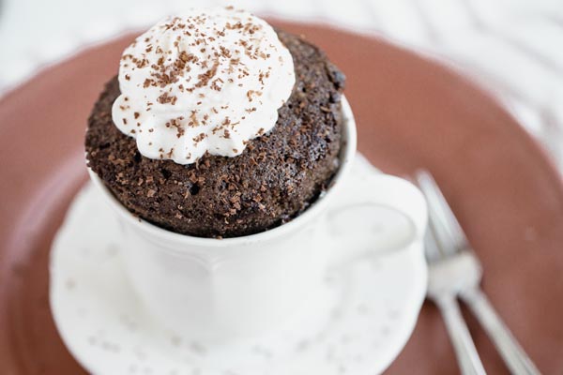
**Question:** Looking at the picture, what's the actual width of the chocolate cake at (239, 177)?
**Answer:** 7.1 centimetres

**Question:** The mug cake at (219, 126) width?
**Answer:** 7.8 centimetres

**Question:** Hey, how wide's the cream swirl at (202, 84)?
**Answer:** 5.7 centimetres

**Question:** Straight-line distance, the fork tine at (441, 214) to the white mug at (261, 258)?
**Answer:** 10.1 centimetres

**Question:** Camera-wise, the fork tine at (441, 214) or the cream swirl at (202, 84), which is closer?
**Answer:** the cream swirl

